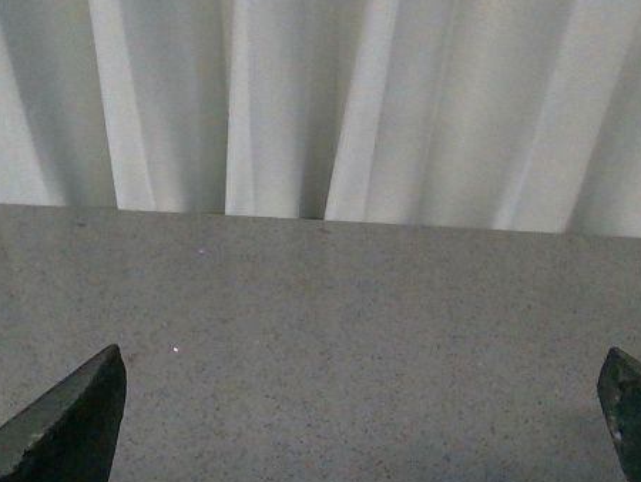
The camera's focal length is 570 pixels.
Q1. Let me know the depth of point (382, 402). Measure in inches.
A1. ~17.4 inches

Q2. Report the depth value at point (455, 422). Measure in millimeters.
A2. ~427 millimeters

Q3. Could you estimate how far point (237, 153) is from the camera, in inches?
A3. ~24.9 inches

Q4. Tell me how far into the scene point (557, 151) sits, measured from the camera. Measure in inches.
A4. ~24.5 inches

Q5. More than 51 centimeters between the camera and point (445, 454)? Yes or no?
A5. no

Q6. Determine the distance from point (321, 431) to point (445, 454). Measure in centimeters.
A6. ~8.9 centimeters

